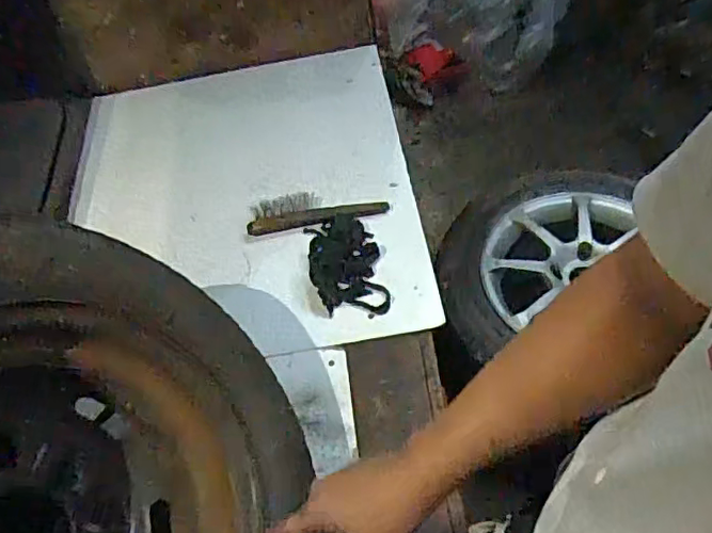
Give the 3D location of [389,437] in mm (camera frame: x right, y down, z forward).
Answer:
(39, 201, 719)

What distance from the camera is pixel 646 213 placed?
0.346m

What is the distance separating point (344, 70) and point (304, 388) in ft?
1.932

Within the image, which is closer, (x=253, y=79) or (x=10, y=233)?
(x=10, y=233)

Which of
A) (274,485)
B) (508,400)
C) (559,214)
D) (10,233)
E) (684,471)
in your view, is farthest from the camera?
(559,214)

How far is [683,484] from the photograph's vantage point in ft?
0.844

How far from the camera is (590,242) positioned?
119.0 centimetres

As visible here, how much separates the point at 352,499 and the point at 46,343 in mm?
310

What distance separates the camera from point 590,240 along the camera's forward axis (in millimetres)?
1193

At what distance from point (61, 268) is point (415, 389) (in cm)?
42.0

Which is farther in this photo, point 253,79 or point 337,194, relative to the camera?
point 253,79

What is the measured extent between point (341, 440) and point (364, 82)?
2.107 feet

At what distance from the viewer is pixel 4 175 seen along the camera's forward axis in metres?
0.877

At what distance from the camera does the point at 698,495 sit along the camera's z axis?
24.7cm

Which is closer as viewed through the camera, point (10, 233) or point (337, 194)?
point (10, 233)

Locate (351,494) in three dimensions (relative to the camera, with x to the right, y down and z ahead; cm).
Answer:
(-0.3, 16.7, 44.9)

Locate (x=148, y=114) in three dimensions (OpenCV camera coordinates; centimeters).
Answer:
(-36.5, -26.8, 107.2)

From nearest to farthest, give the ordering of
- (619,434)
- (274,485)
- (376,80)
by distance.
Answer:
(619,434), (274,485), (376,80)

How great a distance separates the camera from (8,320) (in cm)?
52.6

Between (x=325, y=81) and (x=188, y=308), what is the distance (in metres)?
0.594

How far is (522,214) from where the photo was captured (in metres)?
1.261

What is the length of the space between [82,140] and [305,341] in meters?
0.497

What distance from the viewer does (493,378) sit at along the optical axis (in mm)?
431
